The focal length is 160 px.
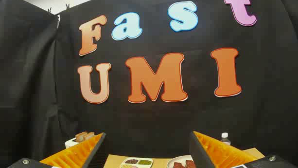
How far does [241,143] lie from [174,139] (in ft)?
1.286

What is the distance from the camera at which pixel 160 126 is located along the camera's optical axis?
2.848ft

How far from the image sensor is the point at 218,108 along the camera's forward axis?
2.560 ft

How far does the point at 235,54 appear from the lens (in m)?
0.763

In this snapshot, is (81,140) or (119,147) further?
(119,147)

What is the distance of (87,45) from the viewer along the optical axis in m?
1.072

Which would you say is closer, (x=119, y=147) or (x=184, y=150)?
(x=184, y=150)

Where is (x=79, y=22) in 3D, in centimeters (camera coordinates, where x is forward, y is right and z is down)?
(112.0, -57.2, -56.0)

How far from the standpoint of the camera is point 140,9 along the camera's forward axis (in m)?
0.961

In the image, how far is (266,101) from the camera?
693mm

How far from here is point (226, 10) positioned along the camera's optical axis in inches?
30.75

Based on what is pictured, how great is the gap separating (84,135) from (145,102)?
398 millimetres

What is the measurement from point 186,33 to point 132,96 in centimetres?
52.7

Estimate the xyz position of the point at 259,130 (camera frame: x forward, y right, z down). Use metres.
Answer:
(0.697, 0.605, 0.313)

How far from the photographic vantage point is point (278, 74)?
0.674 meters

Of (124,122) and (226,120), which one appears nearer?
(226,120)

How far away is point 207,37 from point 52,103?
47.11 inches
